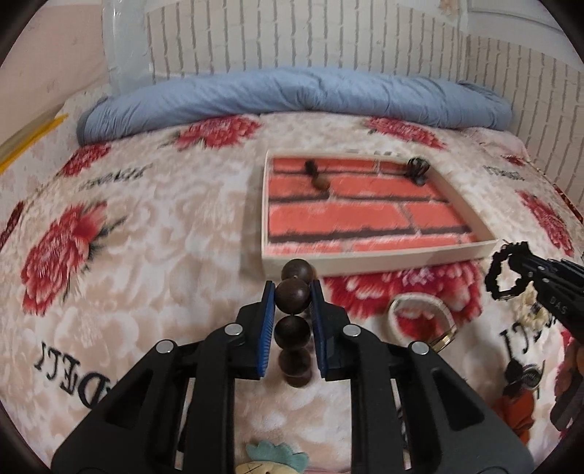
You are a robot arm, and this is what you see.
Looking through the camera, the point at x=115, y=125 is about 23.3 inches away.
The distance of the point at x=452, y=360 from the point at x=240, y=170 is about 16.6 inches.
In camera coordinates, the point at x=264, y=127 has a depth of 23.1 inches.
